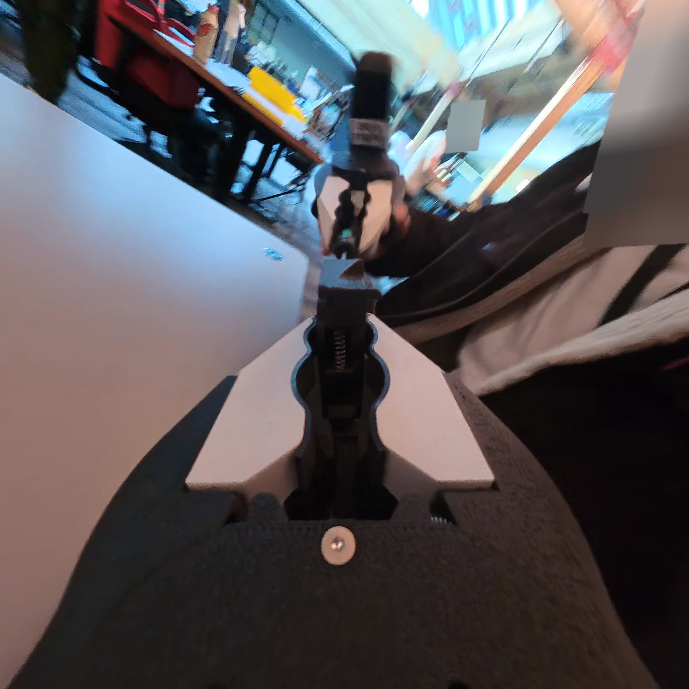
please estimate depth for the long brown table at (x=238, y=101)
119.8 cm
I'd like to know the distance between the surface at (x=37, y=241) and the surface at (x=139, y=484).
32.1 cm
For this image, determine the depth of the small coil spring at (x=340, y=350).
12.1 cm
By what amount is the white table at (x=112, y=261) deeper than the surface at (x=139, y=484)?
22.6 cm
